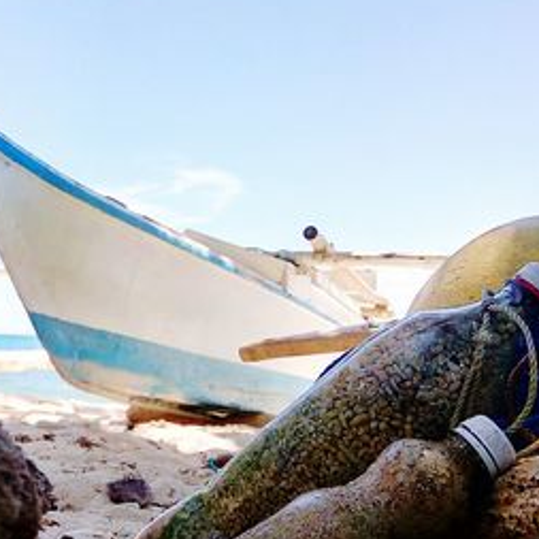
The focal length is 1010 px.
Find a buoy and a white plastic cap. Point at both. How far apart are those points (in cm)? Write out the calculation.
Buoy: at (501, 258), depth ≈ 65.4 cm
White plastic cap: at (488, 444), depth ≈ 47.3 cm
Gap across the image ≈ 11.5 cm
Depth gap = 65.4 − 47.3 = 18.1 cm
Straight-line distance = √(gap across the image² + depth gap²) = √(11.5² + 18.1²) = 21.4 cm
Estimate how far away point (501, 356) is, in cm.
51.3
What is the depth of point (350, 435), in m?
0.515
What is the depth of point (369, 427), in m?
0.513
